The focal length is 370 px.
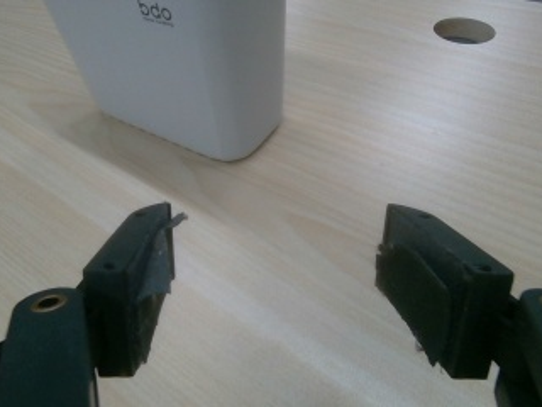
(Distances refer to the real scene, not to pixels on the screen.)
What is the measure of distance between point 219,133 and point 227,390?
13.8 cm

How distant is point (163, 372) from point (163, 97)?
0.152 m

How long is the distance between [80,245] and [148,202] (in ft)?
0.149

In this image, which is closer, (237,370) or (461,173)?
(237,370)

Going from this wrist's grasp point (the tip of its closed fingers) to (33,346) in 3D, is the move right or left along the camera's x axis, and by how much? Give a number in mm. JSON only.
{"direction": "left", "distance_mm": 36}

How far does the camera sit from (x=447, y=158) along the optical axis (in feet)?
0.780

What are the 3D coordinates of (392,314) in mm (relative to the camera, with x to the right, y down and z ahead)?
(56, 52, 176)

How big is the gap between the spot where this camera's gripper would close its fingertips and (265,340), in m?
0.079

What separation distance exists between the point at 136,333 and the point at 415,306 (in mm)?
61

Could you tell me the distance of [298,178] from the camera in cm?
23.0

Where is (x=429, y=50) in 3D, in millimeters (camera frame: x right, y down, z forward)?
(133, -130, 320)

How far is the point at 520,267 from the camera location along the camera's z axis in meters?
0.190

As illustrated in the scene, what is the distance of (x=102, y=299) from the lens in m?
0.065

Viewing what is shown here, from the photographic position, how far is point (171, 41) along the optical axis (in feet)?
0.593

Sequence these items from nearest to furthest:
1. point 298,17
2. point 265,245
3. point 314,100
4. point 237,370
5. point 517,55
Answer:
point 237,370 < point 265,245 < point 314,100 < point 517,55 < point 298,17

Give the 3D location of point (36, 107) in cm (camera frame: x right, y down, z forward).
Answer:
(-19.5, -7.9, 29.0)

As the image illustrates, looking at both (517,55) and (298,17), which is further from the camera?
(298,17)

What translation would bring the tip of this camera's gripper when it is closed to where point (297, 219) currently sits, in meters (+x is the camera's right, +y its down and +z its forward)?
(0.014, 0.003, 0.098)

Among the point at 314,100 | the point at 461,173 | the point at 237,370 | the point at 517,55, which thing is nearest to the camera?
the point at 237,370

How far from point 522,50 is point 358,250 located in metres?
0.248

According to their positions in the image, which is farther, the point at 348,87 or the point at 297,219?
the point at 348,87

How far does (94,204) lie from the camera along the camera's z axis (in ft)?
0.728

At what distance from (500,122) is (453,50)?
0.096 m

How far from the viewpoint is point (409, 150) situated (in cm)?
24.4

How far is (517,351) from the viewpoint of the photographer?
0.068m

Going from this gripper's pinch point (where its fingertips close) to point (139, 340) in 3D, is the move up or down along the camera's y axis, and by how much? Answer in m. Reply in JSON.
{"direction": "down", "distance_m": 0.020}

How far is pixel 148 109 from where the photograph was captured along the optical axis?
0.237 m
